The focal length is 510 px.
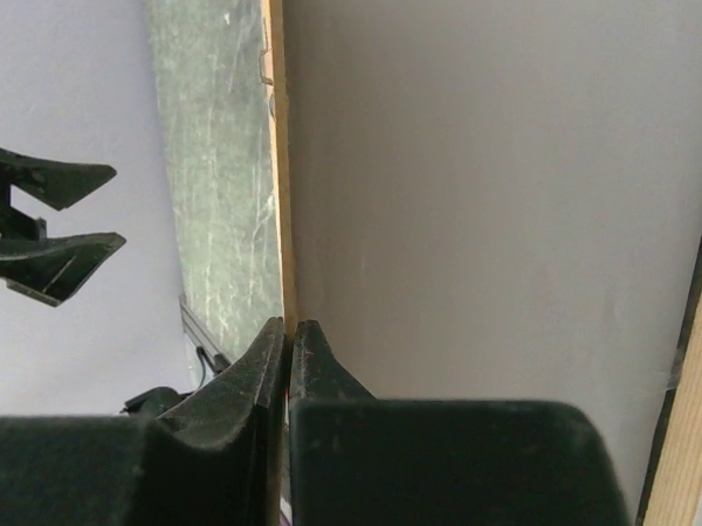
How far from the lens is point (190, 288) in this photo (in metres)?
0.836

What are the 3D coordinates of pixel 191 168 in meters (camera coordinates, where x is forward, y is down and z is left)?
(0.689, -0.130, 0.222)

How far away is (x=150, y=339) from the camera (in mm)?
901

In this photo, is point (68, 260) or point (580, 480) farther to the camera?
point (68, 260)

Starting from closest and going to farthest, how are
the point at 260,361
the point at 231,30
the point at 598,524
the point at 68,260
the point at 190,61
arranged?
1. the point at 598,524
2. the point at 260,361
3. the point at 68,260
4. the point at 231,30
5. the point at 190,61

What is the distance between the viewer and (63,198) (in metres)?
0.472

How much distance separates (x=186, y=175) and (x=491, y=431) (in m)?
0.733

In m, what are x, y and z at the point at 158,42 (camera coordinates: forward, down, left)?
(0.691, -0.309, 0.270)

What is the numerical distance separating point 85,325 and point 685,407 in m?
0.851

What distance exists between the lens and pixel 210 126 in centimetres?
59.0

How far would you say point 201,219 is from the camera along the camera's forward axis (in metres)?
0.696

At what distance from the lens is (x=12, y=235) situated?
43.5cm

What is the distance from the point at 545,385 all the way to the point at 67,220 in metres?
0.756

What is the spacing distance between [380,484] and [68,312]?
906mm

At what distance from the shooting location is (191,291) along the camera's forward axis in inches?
33.15

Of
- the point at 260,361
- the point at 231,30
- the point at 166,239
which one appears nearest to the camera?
the point at 260,361

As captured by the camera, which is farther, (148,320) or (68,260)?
(148,320)

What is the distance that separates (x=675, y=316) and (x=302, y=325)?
0.155 m

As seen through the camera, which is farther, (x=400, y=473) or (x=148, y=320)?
(x=148, y=320)

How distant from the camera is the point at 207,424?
0.072 m

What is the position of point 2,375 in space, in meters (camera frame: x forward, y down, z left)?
(0.773, 0.182, 0.561)

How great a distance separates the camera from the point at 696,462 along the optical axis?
0.668 ft

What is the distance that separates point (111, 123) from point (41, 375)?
434mm
